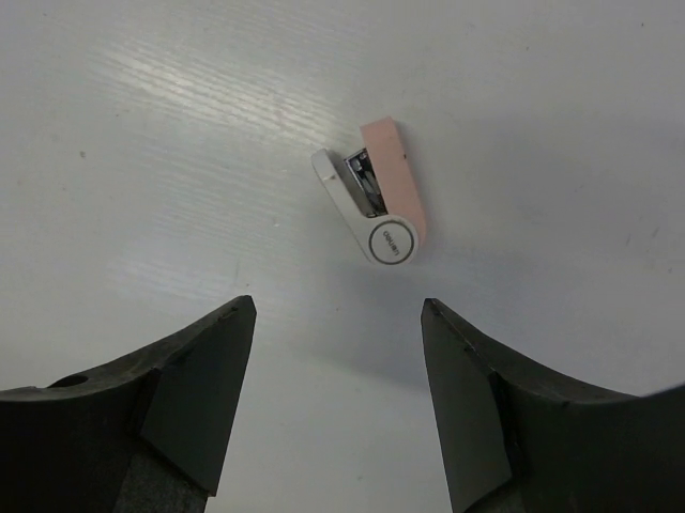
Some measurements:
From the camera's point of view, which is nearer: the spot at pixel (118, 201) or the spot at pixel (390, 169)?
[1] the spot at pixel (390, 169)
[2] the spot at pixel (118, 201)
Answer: [1]
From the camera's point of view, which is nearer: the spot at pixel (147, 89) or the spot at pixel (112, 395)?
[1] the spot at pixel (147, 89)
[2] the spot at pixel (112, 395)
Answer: [2]
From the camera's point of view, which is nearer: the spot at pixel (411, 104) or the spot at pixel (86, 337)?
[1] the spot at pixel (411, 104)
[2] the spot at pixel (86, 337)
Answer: [1]
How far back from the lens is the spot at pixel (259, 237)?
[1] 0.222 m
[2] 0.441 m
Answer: [1]
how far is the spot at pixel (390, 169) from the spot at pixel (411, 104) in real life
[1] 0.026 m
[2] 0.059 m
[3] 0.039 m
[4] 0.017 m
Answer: [3]
